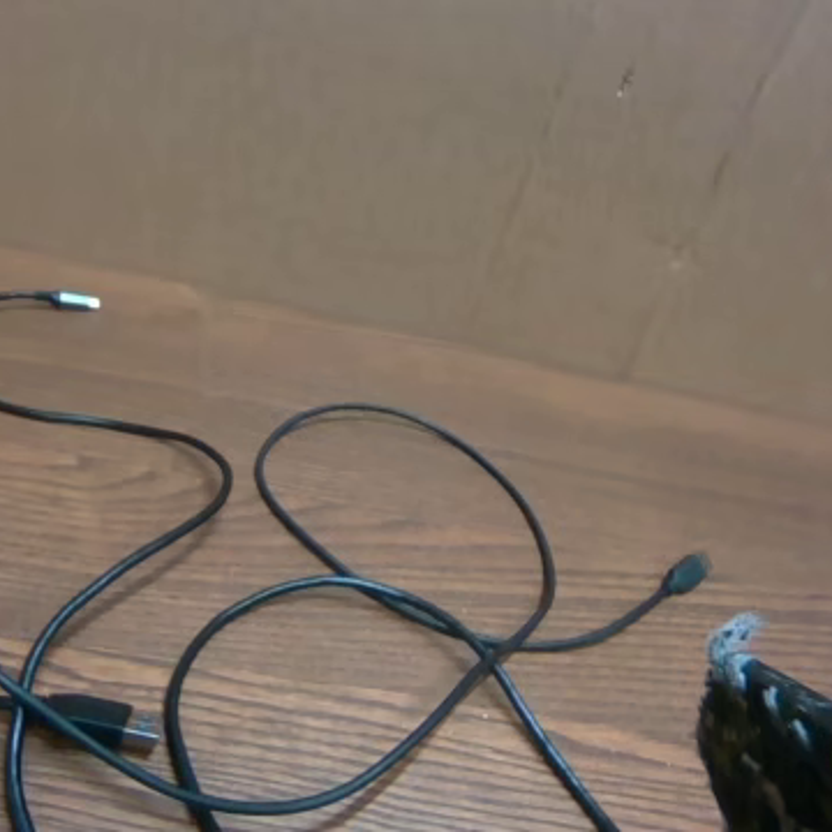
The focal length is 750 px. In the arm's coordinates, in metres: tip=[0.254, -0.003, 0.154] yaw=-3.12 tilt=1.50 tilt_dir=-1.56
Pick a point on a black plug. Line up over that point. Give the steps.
Black plug: at (105, 722)
Where the gripper would land: below the picture
Error right in the picture ~ -0.044 m
Error up in the picture ~ 0.101 m
Picture right, in the arm's axes = (cos(yaw), sin(yaw)) = (cos(-3.12), sin(-3.12)) = (-1.000, -0.022)
Picture up, in the arm's axes = (-sin(yaw), cos(yaw)) = (0.022, -1.000)
Move = error right * picture right + error up * picture up = -0.044 * (-1.000, -0.022) + 0.101 * (0.022, -1.000) = (0.046, -0.100) m
Goal = tip + move = (0.254, -0.003) + (0.046, -0.100) = (0.300, -0.103) m
Distance to move = sqrt(0.046**2 + (-0.100)**2) = 0.110 m
Lined up before moving (within 0.02 m)? 0.110 >= 0.02, so no
